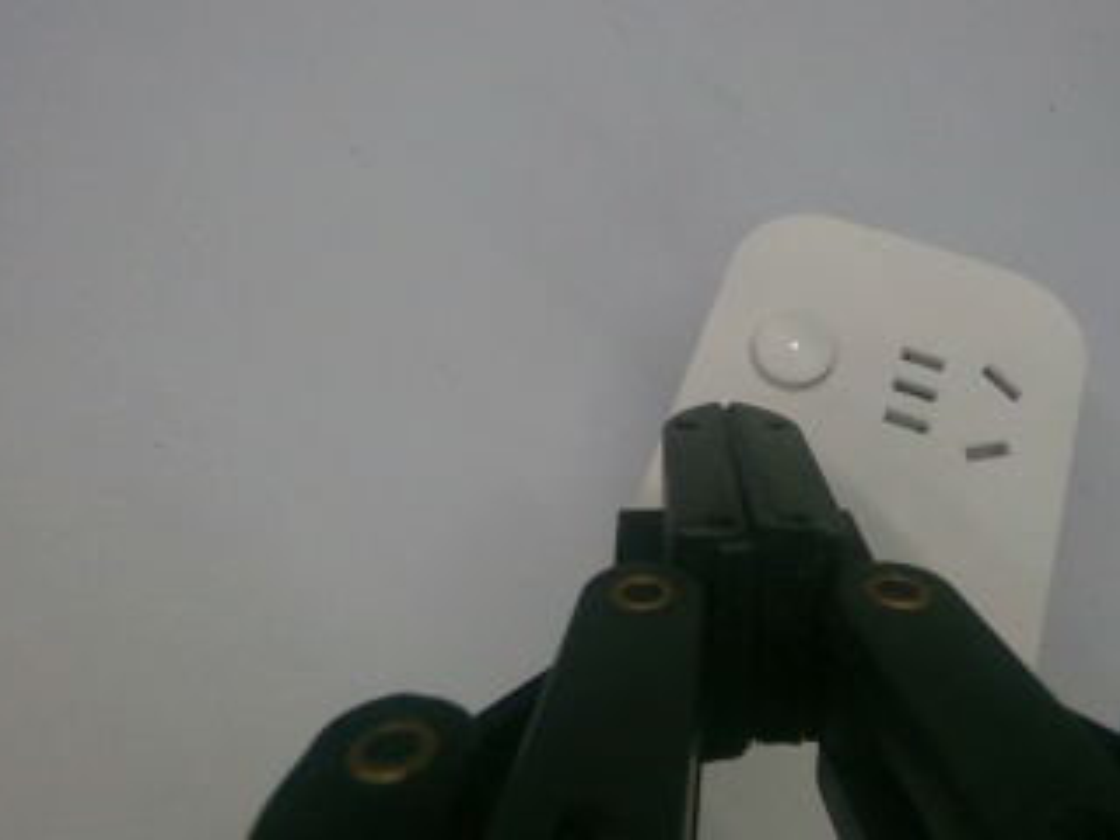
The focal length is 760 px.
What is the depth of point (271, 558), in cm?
15.0
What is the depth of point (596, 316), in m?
0.17
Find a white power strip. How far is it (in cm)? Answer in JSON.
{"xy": [894, 341], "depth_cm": 13.5}
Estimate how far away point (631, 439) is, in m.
0.16
